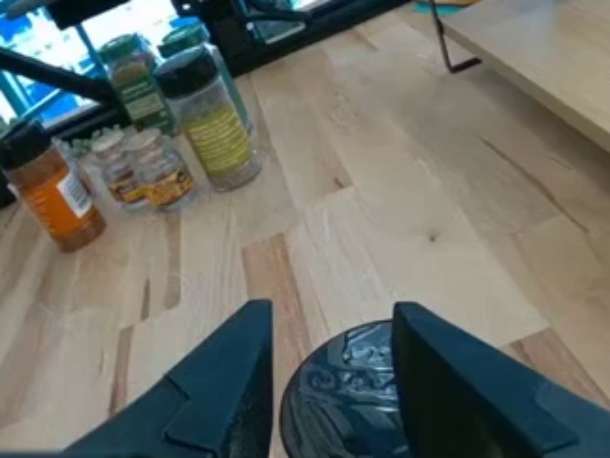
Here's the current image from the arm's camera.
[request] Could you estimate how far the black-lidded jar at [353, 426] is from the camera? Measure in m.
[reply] 0.12 m
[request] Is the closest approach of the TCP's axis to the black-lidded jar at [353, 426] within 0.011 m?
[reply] nope
